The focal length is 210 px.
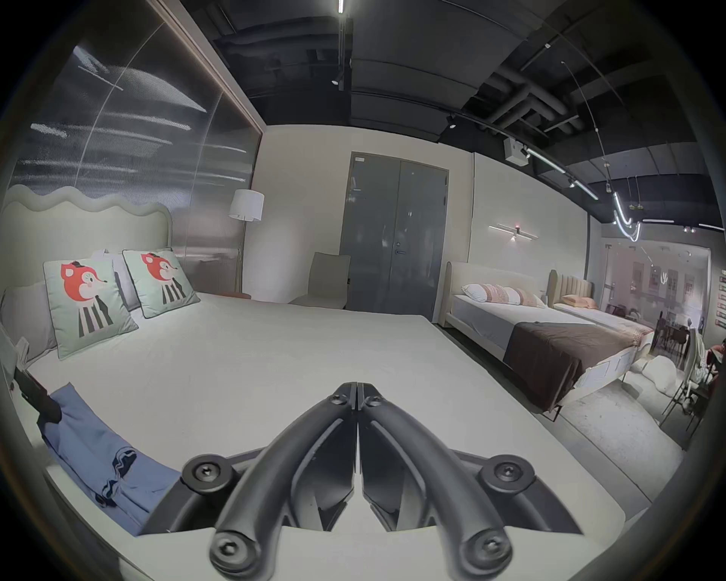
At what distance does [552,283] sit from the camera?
9.936ft

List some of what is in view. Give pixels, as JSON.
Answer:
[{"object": "shirt", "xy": [97, 445]}]

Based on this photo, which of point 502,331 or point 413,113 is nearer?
point 502,331

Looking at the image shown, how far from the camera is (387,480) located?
61mm

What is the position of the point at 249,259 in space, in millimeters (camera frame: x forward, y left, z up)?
(2682, 1560, 449)

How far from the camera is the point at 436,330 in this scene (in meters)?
1.132

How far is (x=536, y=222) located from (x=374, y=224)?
119.25 inches

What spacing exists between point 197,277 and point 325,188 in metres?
1.928

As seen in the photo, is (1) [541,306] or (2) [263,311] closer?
(2) [263,311]

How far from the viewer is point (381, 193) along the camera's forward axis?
2.736 m

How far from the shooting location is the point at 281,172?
2.563m

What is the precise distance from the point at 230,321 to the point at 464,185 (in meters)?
3.390

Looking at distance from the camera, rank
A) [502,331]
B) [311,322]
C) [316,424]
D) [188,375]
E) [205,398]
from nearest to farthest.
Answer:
[316,424] < [205,398] < [188,375] < [311,322] < [502,331]

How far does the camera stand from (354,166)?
103.83 inches

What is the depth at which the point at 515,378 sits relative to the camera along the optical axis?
148.5 cm

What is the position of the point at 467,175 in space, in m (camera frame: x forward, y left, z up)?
(2.766, -1.611, 1.797)

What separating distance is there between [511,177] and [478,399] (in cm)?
390.9

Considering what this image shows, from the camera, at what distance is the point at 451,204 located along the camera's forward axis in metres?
2.828
